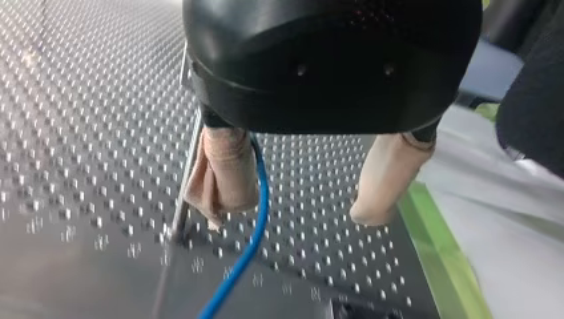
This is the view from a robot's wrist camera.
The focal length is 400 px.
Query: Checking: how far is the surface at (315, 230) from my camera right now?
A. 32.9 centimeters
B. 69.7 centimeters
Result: A.
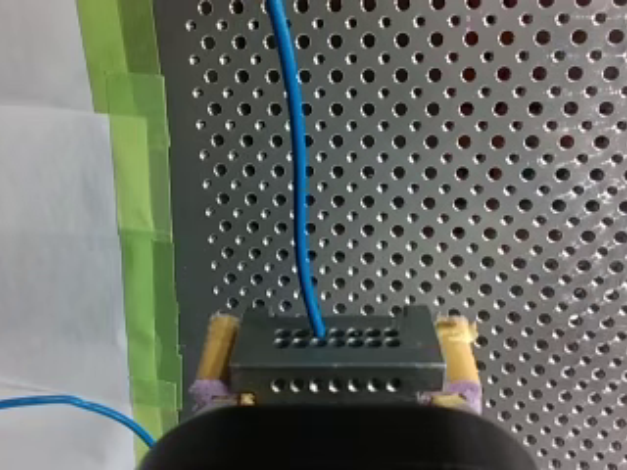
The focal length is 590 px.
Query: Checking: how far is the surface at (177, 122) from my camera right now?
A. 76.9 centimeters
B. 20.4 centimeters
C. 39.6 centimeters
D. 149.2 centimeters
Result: C.
